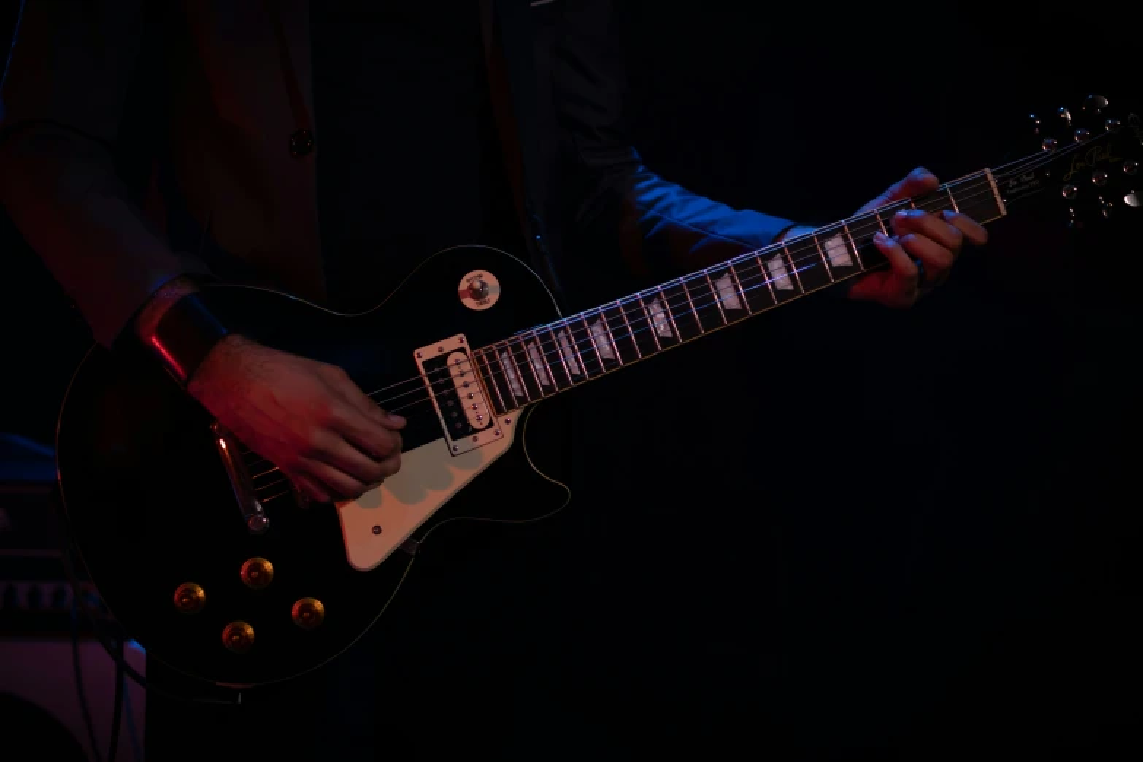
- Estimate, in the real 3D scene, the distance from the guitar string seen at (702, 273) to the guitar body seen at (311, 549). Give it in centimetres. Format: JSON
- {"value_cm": 37.5}
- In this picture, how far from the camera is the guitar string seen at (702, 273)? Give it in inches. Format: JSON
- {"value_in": 31.1}
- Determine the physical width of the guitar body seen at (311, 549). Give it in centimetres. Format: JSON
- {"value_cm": 27.3}
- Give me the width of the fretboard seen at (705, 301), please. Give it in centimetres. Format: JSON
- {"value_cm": 4.6}
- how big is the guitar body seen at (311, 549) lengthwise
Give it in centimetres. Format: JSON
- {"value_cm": 38.9}
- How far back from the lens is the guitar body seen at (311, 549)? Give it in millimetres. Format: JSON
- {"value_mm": 719}
